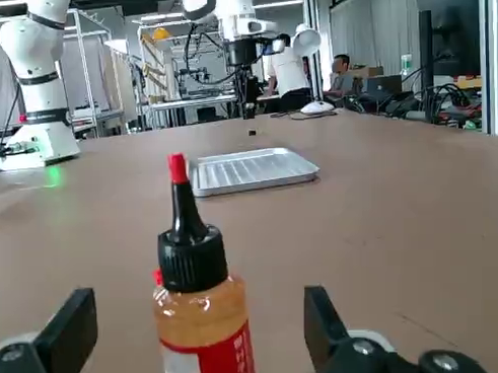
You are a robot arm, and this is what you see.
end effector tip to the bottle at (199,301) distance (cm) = 3.2
